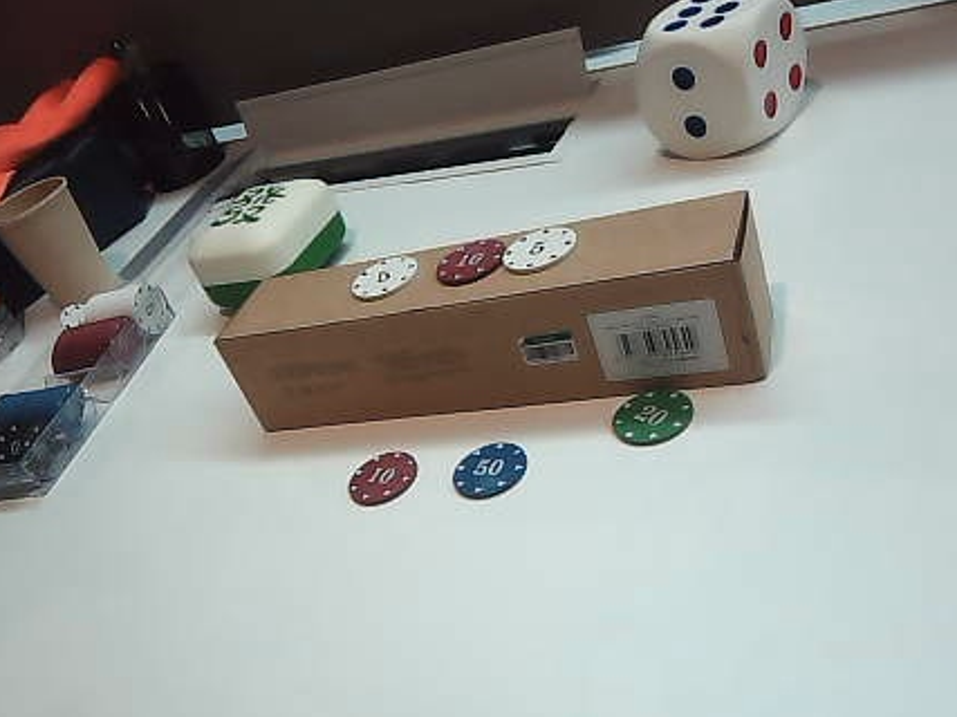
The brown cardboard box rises 6.6 cm from the table.
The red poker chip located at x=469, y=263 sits 52.6 cm from the camera.
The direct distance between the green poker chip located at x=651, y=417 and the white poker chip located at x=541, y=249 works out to 10.1 cm.
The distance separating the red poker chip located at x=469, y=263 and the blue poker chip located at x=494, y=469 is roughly 11.0 cm.
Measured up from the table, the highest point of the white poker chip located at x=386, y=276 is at 6.8 cm.
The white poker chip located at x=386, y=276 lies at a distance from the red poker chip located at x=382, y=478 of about 11.1 cm.
